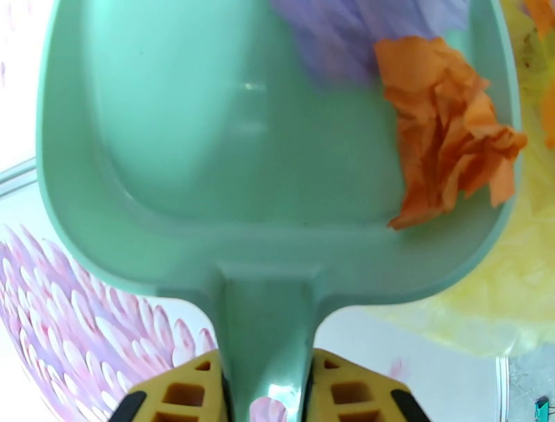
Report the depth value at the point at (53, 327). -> That's 27.8 cm.
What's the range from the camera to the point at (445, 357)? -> Close to 33.8 cm.
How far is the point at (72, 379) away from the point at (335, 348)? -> Close to 35.1 cm.
